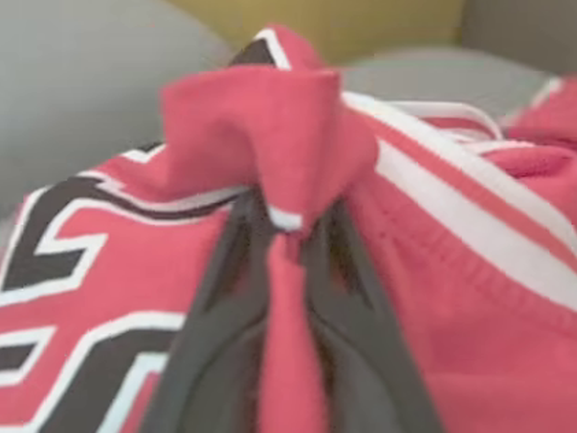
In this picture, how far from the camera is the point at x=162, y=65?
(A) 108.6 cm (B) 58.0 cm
B
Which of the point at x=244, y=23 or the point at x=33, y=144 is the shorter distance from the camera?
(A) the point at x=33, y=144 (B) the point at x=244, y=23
A
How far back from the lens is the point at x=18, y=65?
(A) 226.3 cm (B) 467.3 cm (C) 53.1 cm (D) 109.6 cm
C
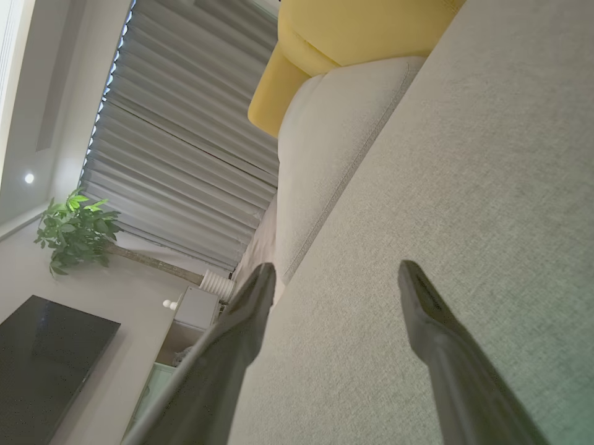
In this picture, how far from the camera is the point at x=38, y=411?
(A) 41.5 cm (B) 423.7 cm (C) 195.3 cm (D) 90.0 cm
C
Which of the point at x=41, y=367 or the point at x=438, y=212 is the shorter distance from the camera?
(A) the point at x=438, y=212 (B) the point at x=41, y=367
A
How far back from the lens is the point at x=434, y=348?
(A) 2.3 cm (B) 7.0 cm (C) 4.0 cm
B
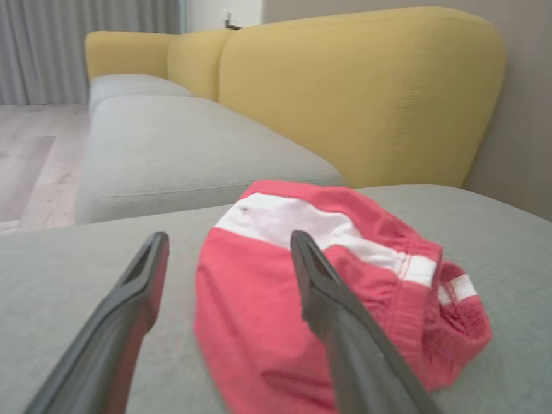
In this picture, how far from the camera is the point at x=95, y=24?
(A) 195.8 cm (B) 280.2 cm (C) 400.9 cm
B
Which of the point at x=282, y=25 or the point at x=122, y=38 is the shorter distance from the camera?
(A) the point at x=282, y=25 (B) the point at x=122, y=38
A
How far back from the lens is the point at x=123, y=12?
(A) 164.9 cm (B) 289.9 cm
B
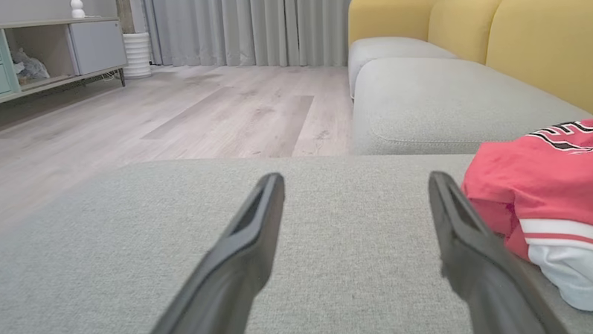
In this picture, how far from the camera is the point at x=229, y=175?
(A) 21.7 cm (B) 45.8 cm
B
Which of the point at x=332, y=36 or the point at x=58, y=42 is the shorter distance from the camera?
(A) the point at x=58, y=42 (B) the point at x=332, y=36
A
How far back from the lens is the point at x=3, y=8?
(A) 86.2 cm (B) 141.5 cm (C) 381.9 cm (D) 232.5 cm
D
